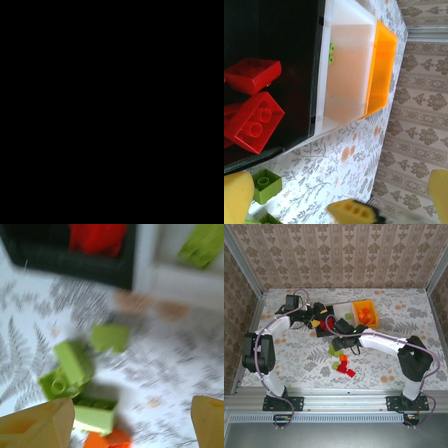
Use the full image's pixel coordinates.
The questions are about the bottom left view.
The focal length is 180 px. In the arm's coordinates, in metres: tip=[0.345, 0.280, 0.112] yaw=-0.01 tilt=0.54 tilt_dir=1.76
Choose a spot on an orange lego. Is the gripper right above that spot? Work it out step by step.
Orange lego: at (108, 439)
Where the gripper would land: (142, 379)
Offset right in the picture ≈ -0.031 m
Offset up in the picture ≈ -0.052 m
Picture right, in the arm's axes = (cos(yaw), sin(yaw)) = (cos(-0.01), sin(-0.01)) = (1.000, -0.010)
Picture up, in the arm's axes = (-sin(yaw), cos(yaw)) = (0.010, 1.000)
Move = offset right * picture right + offset up * picture up = -0.031 * (1.000, -0.010) + (-0.052) * (0.010, 1.000) = (-0.032, -0.052) m
New position = tip + move = (0.345, 0.280) + (-0.032, -0.052) = (0.313, 0.228) m
Distance to move = sqrt((-0.032)^2 + (-0.052)^2) = 0.061 m
Lined up (within 0.02 m)? 0.061 >= 0.02, so no
